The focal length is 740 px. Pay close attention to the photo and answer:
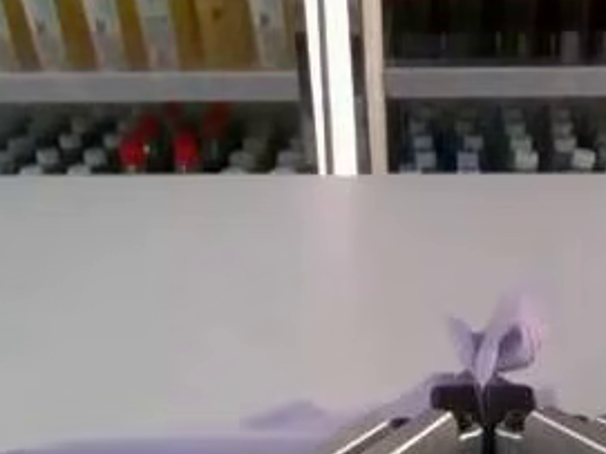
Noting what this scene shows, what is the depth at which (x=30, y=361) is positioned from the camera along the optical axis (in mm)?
344

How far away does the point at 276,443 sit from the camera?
0.28 m

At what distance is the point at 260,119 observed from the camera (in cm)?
126.6

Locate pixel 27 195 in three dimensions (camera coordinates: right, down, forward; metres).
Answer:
(-0.165, -0.019, 0.504)

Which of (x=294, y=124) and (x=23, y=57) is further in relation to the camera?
(x=294, y=124)

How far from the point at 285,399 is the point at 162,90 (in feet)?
2.64

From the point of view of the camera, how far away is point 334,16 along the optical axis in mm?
866

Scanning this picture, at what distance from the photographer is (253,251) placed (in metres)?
0.41

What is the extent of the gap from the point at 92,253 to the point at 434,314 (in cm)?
19.1

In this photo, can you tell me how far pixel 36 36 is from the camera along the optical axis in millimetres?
1071

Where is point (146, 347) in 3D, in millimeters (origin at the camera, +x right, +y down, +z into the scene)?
(-65, 53, 342)

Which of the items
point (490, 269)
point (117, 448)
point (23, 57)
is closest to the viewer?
point (117, 448)

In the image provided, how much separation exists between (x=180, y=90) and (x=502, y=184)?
2.181 ft

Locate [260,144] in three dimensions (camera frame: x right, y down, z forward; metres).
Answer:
(-0.060, -0.129, 1.205)

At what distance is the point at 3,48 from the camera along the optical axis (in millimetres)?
1085

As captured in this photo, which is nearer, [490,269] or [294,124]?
[490,269]

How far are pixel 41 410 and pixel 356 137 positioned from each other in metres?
0.73

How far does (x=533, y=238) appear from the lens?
1.295ft

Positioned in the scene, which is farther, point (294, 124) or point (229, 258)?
point (294, 124)

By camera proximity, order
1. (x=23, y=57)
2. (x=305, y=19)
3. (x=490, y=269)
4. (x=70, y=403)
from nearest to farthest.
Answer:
1. (x=70, y=403)
2. (x=490, y=269)
3. (x=305, y=19)
4. (x=23, y=57)

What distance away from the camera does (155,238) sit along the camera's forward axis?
1.426 ft

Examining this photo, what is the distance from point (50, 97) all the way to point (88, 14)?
0.409 ft

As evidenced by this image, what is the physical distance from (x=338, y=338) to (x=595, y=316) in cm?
11.9
